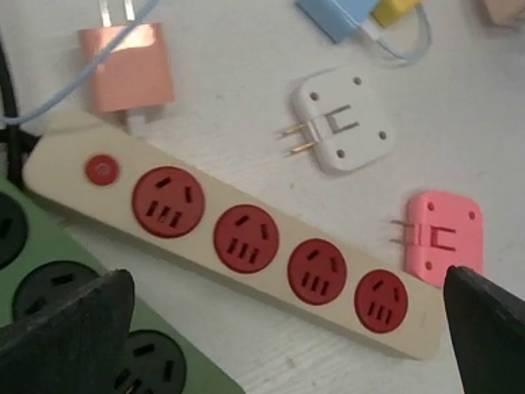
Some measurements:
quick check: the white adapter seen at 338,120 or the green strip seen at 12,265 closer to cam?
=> the green strip
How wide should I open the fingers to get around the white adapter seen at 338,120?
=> 5.7 cm
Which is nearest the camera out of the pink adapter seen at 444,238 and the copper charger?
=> the copper charger
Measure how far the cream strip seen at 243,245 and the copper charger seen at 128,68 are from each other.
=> 10.8 cm
